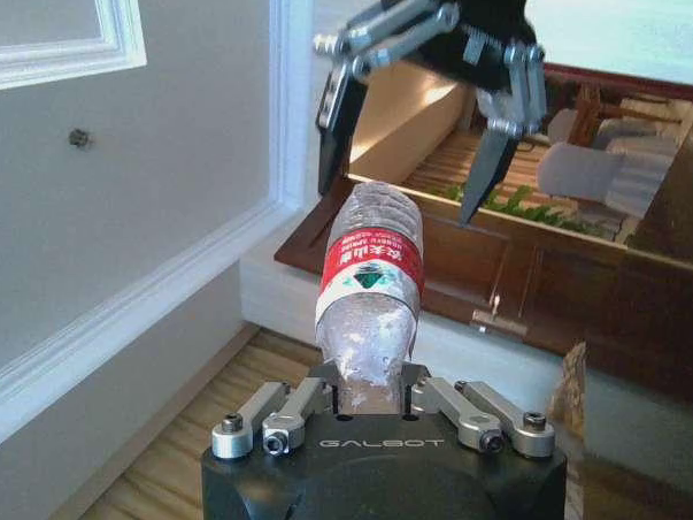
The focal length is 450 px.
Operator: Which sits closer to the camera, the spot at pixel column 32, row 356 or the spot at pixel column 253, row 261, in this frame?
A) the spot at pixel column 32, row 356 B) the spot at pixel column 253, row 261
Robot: A) the spot at pixel column 32, row 356
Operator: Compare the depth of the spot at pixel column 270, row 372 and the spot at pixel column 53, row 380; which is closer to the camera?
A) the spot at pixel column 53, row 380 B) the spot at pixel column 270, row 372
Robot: A) the spot at pixel column 53, row 380
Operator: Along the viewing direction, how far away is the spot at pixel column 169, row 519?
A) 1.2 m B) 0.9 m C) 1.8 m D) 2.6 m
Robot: C) 1.8 m
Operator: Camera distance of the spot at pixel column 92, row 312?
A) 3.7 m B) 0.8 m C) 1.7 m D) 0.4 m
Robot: C) 1.7 m
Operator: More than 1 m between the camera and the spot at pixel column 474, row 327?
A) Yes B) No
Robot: A) Yes
